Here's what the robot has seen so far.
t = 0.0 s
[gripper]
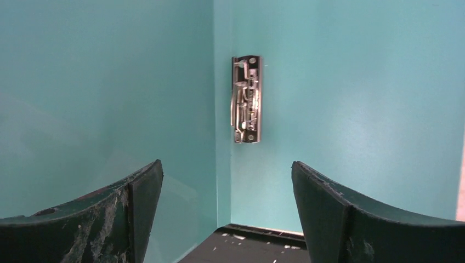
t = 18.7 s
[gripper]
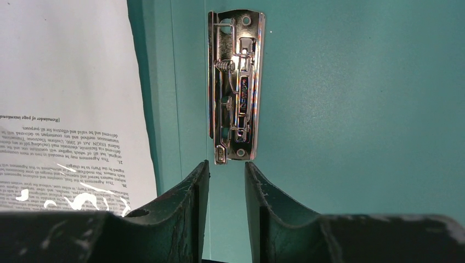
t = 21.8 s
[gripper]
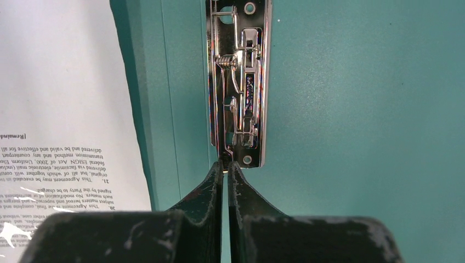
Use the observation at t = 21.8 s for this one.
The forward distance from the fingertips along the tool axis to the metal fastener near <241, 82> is 2.5 cm.
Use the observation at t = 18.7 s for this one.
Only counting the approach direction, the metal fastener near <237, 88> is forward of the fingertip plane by 4.0 cm.
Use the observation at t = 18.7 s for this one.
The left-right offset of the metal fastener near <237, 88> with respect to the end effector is 0.7 cm right.
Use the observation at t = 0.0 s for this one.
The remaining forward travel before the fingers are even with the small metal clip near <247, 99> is 12.1 cm.
